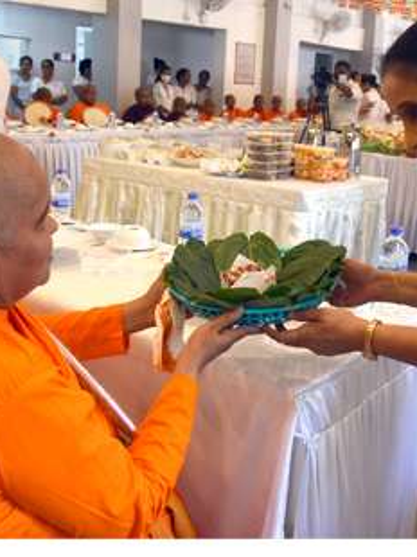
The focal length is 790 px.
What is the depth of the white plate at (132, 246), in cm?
246.3
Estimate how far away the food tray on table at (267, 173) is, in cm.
431.2
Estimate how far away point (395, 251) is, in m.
2.787
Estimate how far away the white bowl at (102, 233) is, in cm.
264.1
